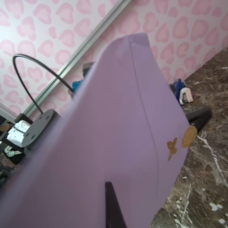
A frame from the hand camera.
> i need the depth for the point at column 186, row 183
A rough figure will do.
363 mm
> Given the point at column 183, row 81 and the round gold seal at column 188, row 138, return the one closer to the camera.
The round gold seal at column 188, row 138
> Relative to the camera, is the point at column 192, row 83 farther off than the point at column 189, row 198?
Yes
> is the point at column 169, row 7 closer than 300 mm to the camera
No
